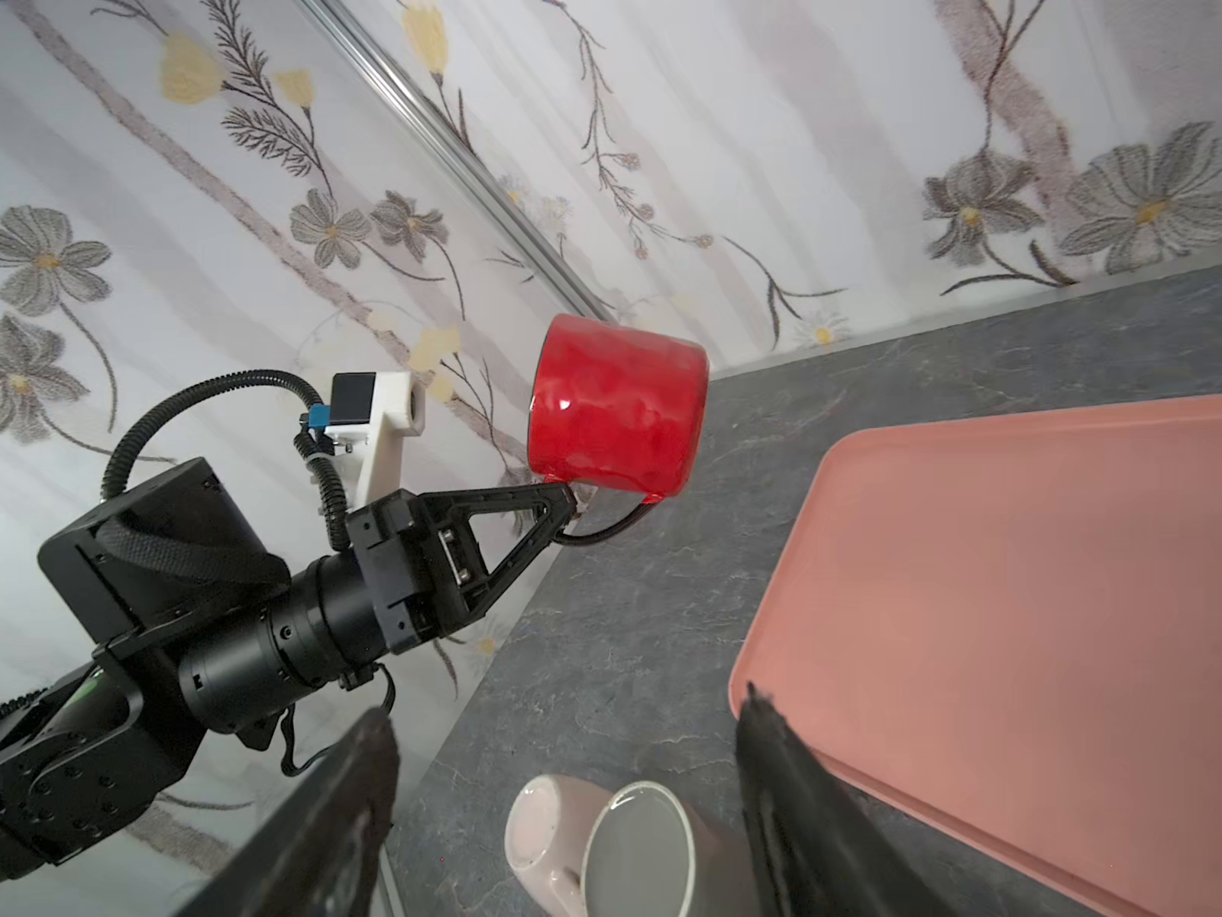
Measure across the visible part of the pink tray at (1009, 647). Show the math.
Real span ≈ 27.0 cm
Edge pixels: (1003, 416), (1003, 860)
Span in pixels = 860 - 416 = 444 px
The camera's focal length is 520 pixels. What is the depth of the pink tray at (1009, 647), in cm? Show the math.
Depth = focal length · real span / span in pixels = 520 · 27.0 / 444 = 31.6 cm
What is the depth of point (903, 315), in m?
0.568
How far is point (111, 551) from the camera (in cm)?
22.2
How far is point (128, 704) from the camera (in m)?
0.246
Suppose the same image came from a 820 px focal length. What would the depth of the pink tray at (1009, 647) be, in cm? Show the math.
Depth = focal length · real span / span in pixels = 820 · 27.0 / 444 = 49.9 cm
